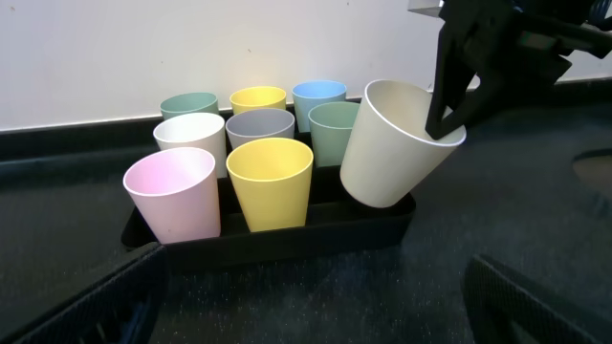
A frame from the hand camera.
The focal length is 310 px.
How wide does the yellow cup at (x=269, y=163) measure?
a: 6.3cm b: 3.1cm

a: 6.3cm

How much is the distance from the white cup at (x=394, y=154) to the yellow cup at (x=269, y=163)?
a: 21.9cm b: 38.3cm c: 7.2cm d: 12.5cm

d: 12.5cm

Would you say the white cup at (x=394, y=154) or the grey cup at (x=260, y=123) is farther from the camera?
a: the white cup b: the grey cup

b: the grey cup

